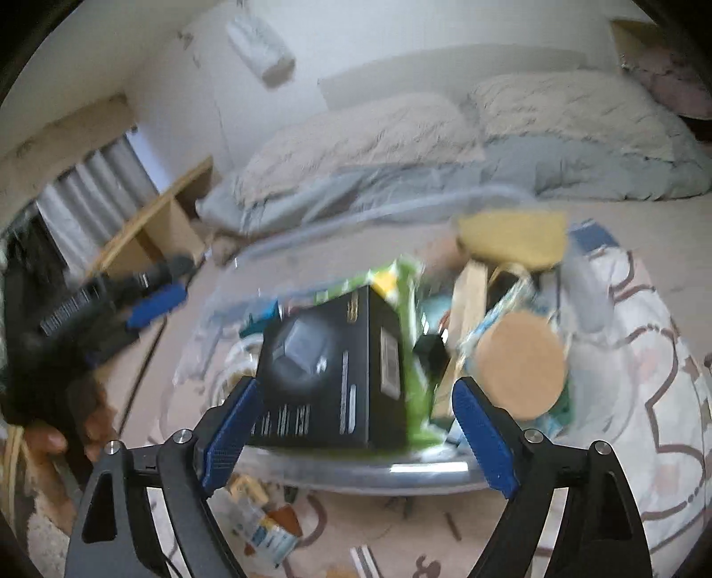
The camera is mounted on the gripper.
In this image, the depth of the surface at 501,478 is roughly 6 cm.
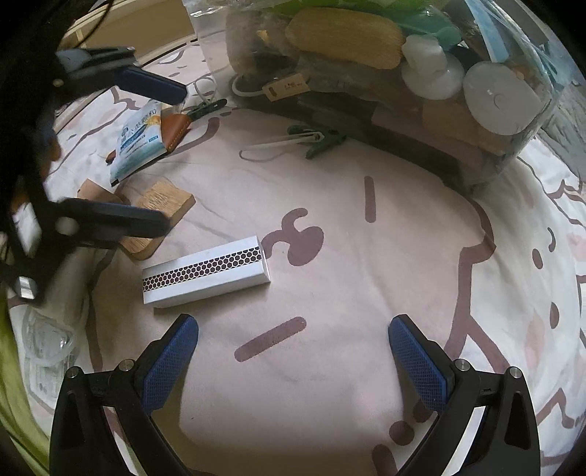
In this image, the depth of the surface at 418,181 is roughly 15 cm.
